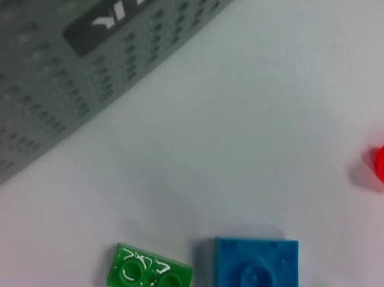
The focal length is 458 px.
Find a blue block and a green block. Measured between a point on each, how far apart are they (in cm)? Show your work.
Blue block: at (254, 264), depth ≈ 18.2 cm
Green block: at (150, 272), depth ≈ 17.9 cm
Difference across the image ≈ 4.1 cm
Depth difference = 18.2 − 17.9 = 0.3 cm
Straight-line distance = √(difference across the image² + depth difference²) = √(4.1² + 0.3²) = 4.1 cm
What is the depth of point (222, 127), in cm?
19.9
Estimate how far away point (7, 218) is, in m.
0.187
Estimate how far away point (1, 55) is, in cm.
8.0
